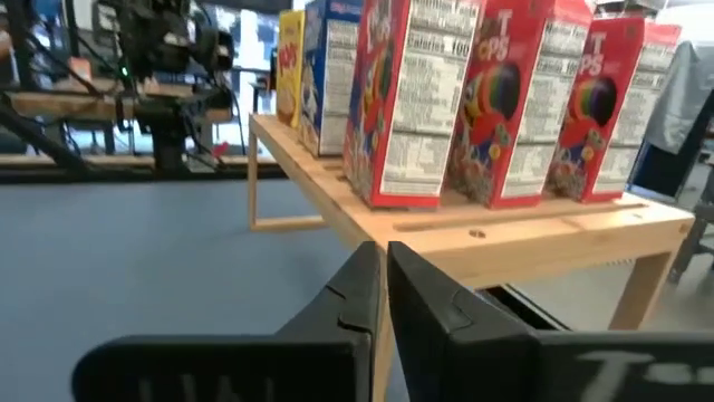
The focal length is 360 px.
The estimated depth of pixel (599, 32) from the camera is 238 mm.
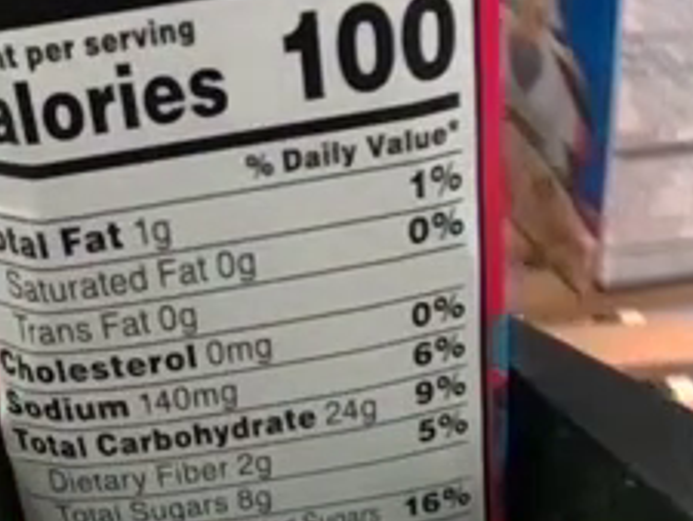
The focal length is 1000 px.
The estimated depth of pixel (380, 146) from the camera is 68 mm.
